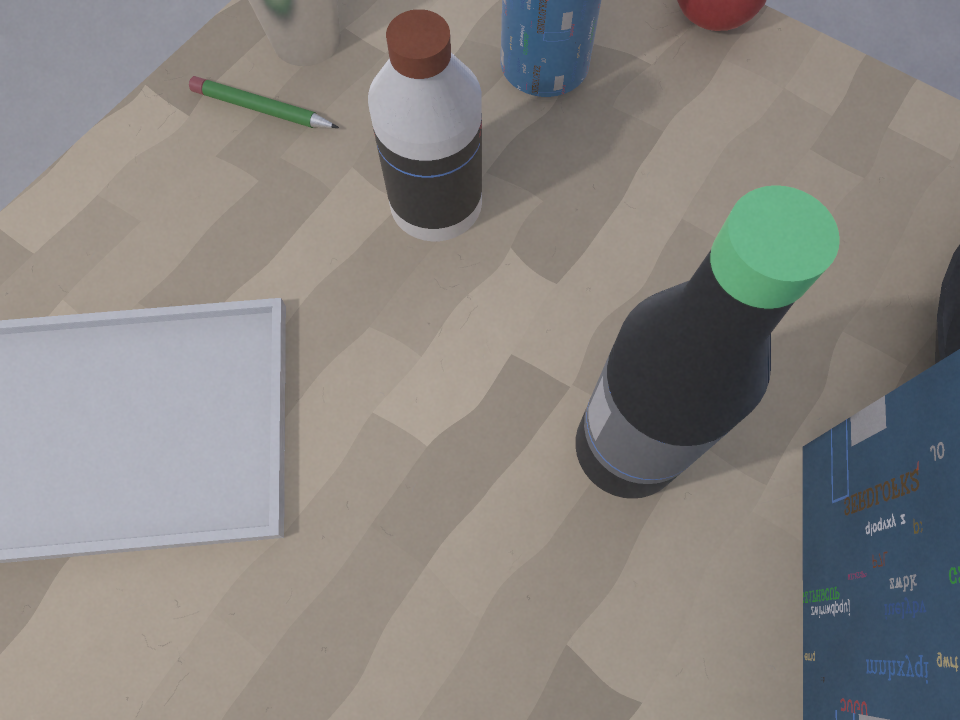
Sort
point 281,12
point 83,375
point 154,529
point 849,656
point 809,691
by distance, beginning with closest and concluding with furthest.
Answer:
point 849,656, point 809,691, point 154,529, point 83,375, point 281,12

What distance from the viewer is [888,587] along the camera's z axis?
304 millimetres

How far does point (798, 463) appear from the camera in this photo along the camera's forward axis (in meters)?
0.413

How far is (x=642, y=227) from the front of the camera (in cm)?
46.8

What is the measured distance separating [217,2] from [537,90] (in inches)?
62.90

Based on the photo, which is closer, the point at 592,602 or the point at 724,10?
the point at 592,602

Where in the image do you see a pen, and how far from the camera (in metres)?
(258, 103), 0.492 metres

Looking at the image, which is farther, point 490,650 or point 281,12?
point 281,12

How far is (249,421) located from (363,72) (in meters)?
0.257

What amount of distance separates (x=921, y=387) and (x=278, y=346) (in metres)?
0.322

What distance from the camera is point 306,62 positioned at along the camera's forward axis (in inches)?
20.15

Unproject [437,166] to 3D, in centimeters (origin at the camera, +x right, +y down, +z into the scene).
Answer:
(-2.3, -10.3, 39.3)

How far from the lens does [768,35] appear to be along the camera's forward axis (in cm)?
52.3

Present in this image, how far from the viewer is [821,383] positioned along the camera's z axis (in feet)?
1.410

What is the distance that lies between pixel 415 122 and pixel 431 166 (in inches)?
1.16

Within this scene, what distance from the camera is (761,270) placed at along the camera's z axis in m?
0.197

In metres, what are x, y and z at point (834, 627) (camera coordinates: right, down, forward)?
(0.166, 0.125, 0.347)

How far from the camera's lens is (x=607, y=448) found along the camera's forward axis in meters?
0.348
